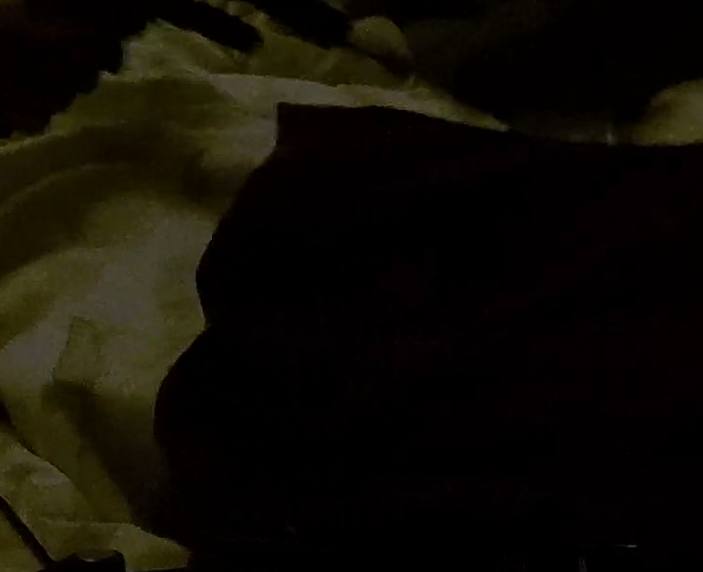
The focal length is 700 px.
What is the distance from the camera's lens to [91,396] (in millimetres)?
287

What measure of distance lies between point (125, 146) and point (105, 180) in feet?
0.066

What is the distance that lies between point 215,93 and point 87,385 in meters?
0.169

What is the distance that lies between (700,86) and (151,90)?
0.344 meters

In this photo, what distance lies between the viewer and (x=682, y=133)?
41.3 cm

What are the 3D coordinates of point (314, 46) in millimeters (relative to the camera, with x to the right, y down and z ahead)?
(-29, -170, 487)

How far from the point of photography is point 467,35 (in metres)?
0.483

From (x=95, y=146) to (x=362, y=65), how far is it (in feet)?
0.704

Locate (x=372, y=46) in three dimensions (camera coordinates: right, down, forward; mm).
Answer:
(12, -173, 496)

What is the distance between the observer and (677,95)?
43.4cm

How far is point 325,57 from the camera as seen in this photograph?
1.601 feet

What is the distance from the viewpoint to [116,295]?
325 millimetres

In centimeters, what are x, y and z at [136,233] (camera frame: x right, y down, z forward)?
(-10.9, -2.7, 35.0)

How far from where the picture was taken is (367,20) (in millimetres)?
510

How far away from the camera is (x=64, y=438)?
29.1cm

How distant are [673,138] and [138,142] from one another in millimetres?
318

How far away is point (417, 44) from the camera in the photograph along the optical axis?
19.87 inches
